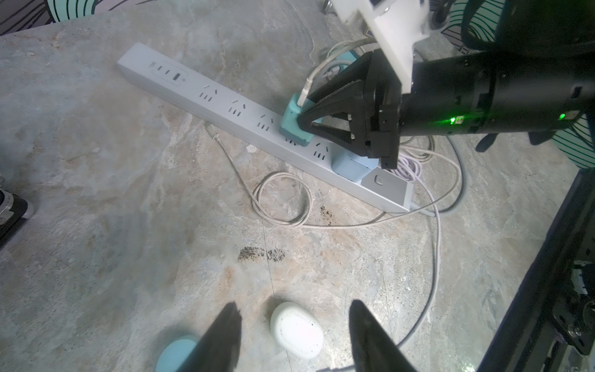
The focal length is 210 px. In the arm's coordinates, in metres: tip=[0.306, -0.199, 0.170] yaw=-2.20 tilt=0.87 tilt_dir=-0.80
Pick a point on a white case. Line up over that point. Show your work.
White case: pixel (297, 332)
Spot straight below the gripper: (266, 290)
Offset right in the image ≈ 0.031 m
Offset up in the image ≈ -0.036 m
Image right, in the arm's axes = (cos(yaw), sin(yaw)) = (cos(-2.20), sin(-2.20)) = (-0.589, -0.808)
Image up, in the arm's axes = (-sin(yaw), cos(yaw)) = (0.808, -0.589)
Move = offset right × image right + offset up × image up = 0.031 × (-0.589, -0.808) + (-0.036) × (0.808, -0.589) = (-0.047, -0.004) m
New position = tip + move = (0.306, -0.199) + (-0.047, -0.004) = (0.259, -0.203) m
Length of the move = √((-0.047)² + (-0.004)²) = 0.047 m
Lined up already (within 0.02 m)? 0.047 ≥ 0.02, so no
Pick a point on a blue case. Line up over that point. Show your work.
Blue case: pixel (175, 354)
Spot straight below the gripper: (266, 290)
Offset right in the image ≈ -0.086 m
Offset up in the image ≈ -0.050 m
Image right, in the arm's axes = (cos(yaw), sin(yaw)) = (cos(-2.20), sin(-2.20)) = (-0.589, -0.808)
Image up, in the arm's axes = (-sin(yaw), cos(yaw)) = (0.808, -0.589)
Move = offset right × image right + offset up × image up = -0.086 × (-0.589, -0.808) + (-0.050) × (0.808, -0.589) = (0.010, 0.099) m
New position = tip + move = (0.306, -0.199) + (0.010, 0.099) = (0.316, -0.100) m
Length of the move = √(0.010² + 0.099²) = 0.100 m
Lined up already (within 0.02 m)? 0.100 ≥ 0.02, so no
